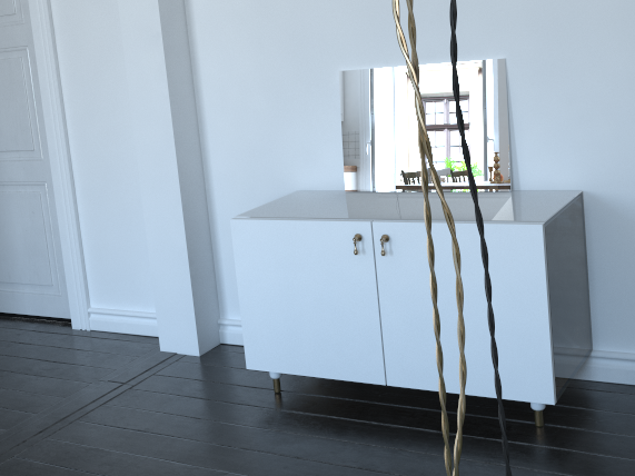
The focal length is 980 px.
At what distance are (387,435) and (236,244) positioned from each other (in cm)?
91

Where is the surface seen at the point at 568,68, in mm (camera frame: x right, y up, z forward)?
(913, 623, 3643)

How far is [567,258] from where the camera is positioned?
8.94 meters

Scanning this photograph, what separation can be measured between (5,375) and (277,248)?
1.59 metres

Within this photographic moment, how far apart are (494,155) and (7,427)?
2.18 meters

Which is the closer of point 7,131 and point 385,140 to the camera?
point 385,140

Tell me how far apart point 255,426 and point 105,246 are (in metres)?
1.60

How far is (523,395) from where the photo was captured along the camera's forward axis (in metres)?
3.43

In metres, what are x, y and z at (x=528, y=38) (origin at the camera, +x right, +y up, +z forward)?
(0.78, 0.74, 3.68)

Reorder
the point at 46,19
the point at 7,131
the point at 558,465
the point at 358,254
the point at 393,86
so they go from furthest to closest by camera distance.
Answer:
the point at 7,131, the point at 46,19, the point at 393,86, the point at 358,254, the point at 558,465

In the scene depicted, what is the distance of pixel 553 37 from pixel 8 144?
2.92 meters

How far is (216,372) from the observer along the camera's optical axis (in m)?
4.29

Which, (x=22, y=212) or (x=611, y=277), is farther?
(x=22, y=212)

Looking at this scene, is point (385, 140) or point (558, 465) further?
point (385, 140)

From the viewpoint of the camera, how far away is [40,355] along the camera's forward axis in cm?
470

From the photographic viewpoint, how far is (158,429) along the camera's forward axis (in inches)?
147

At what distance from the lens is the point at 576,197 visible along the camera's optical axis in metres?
5.70

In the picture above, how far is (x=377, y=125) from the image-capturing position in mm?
4013

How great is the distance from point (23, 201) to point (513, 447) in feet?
9.76

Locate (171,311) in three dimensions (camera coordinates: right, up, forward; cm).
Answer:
(-67, -34, 452)

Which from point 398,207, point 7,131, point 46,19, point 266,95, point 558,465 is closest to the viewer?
point 558,465

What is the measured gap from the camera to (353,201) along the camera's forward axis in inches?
282

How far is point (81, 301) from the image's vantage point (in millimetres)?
5015
